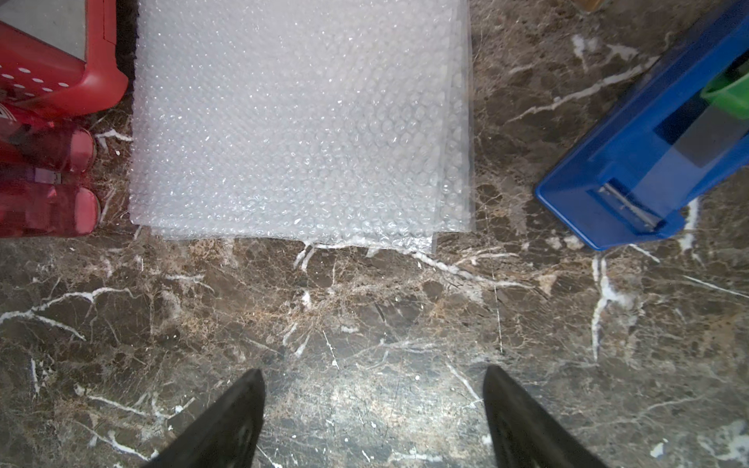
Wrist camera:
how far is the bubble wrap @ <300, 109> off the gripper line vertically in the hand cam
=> Up: 2.9 inches.
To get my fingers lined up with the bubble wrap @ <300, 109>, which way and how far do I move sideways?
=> Left: 2.6 inches.
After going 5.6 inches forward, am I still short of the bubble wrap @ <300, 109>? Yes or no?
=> Yes.
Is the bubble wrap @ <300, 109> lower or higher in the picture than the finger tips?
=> Higher.
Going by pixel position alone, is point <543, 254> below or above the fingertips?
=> Above.
